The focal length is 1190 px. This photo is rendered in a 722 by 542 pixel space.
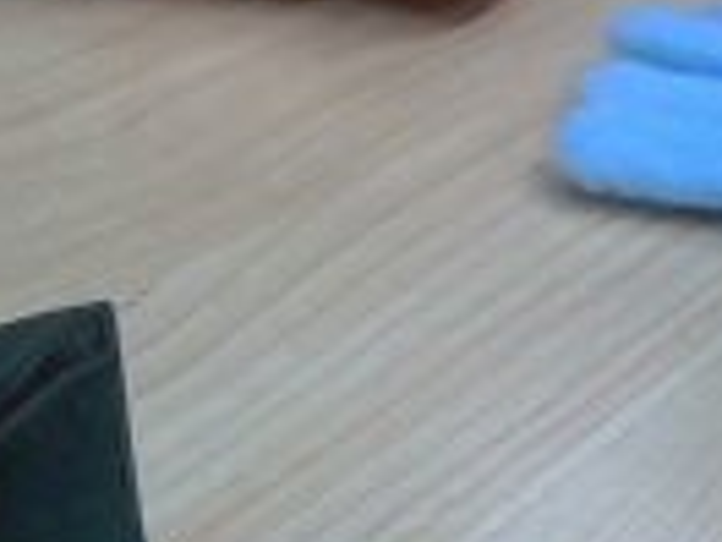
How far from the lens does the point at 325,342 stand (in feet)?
0.632

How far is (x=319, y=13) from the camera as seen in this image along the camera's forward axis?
28.2cm

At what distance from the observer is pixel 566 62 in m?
0.255

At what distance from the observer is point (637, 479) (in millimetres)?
162

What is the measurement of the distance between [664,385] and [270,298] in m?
0.067

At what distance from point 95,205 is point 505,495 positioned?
0.103 m

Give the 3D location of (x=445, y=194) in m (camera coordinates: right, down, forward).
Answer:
(0.016, -0.014, 0.221)

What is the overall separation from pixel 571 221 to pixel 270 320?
56mm

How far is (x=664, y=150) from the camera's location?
0.210m

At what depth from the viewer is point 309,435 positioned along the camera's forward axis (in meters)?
0.177

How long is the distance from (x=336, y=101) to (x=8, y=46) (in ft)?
0.257

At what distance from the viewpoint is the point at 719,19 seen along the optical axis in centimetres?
24.2

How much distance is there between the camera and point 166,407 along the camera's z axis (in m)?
0.185

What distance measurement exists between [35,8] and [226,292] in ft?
0.399

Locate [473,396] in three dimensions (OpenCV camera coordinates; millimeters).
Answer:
(17, 19, 179)

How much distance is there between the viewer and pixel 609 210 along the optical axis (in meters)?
0.212

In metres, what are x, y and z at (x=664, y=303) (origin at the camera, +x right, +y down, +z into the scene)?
(0.050, 0.005, 0.190)

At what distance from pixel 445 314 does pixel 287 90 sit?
0.081 metres
